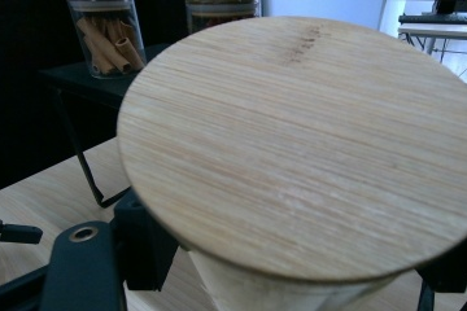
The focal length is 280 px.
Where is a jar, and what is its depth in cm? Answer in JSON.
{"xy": [104, 18], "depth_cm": 28.9}
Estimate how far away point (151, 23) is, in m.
1.433
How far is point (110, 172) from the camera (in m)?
0.532
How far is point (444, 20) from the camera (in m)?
1.370
